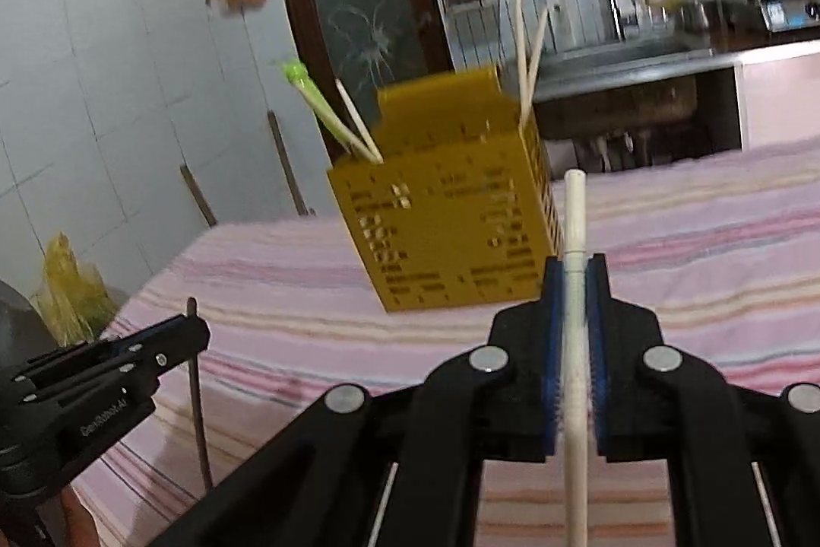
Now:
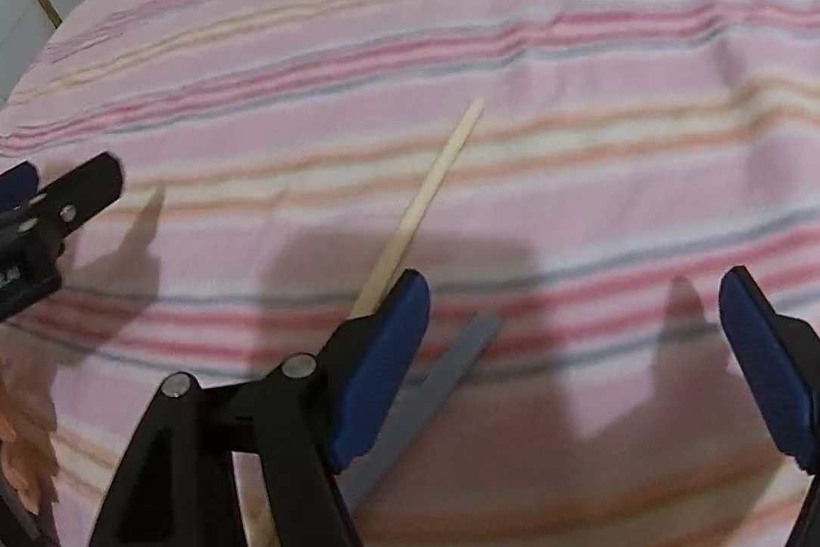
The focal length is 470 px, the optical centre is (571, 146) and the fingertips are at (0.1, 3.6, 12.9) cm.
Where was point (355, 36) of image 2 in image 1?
[410, 375]
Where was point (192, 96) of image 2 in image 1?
[288, 383]
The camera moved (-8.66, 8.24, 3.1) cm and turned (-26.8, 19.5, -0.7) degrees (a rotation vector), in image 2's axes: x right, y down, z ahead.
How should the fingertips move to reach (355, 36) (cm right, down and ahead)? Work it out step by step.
Match in image 1: (410, 375)
Lens distortion: significant, but it mostly cancels in the depth
With the camera's turn undone = (410, 375) rotated by (26.8, -19.5, 0.7) degrees = (228, 153)
Parallax in x = 228 - 355 = -127 px
Pixels from centre = 228 - 571 = -343 px
Depth = (focal length · move right - pixels from centre · move ahead) / parallax = (470 · (-8.66) - (-343) · 3.1) / (-127) = (-4070.2 - (-1063.3)) / (-127) = -3006.9 / (-127) = 23.7 cm
Right of the camera ≈ -12.1 cm
Down from the camera ≈ -6.1 cm
From the fingertips = (right, down, depth) - fingertips = (-12.1, -6.1, 23.7) - (0.1, 3.6, 12.9) = (-12.2, -9.7, 10.8) cm
Between the fingers? no
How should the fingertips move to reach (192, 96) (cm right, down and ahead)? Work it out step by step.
Match in image 1: (288, 383)
Lens distortion: too large to triangulate
Estimated depth ≈ 20.4 cm
Right of the camera ≈ -21.9 cm
Down from the camera ≈ -2.9 cm
From the fingertips = (right, down, depth) - fingertips = (-21.9, -2.9, 20.4) - (0.1, 3.6, 12.9) = (-22.0, -6.5, 7.5) cm
Between the fingers? no
